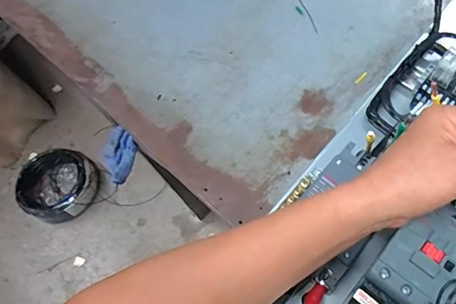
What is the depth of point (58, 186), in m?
1.114
